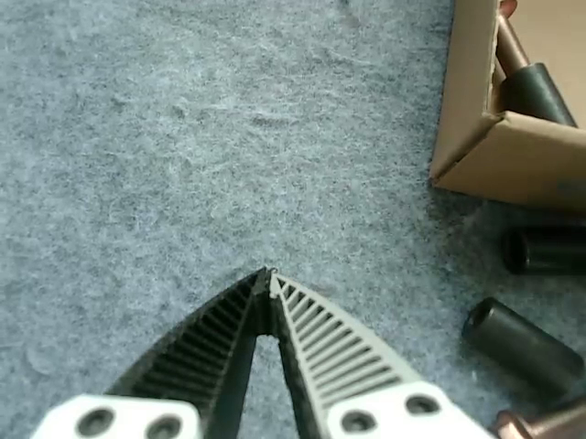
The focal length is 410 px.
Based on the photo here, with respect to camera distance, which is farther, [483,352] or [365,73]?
[365,73]

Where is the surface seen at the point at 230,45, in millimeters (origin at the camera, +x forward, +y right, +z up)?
(185, -28, 78)

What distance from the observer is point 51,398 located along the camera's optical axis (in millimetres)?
145

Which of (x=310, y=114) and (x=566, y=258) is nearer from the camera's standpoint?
(x=566, y=258)

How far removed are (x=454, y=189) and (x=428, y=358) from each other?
2.55 inches

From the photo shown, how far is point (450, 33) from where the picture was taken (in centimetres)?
18.7

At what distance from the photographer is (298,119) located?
175mm

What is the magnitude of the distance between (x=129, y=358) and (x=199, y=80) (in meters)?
0.116

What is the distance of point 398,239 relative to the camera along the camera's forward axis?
16.1cm

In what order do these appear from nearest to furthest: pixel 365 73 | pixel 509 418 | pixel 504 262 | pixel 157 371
pixel 157 371
pixel 509 418
pixel 504 262
pixel 365 73

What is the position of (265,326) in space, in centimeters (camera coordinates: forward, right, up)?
(11.5, -0.8, -3.0)

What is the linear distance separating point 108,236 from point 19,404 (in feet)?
0.216

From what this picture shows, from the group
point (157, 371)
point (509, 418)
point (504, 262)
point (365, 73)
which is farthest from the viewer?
point (365, 73)

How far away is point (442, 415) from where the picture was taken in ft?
0.231

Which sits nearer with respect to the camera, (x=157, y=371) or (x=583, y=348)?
(x=157, y=371)

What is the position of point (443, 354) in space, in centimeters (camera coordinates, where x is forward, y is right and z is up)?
(14.9, 5.4, -4.9)

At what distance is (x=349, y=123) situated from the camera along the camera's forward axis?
17.5 cm

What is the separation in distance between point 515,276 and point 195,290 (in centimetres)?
12.1

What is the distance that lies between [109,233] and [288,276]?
72mm

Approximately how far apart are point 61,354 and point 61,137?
0.087 m

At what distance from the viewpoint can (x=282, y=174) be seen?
16.8cm

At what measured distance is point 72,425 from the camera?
67mm

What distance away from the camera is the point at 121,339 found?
151 mm
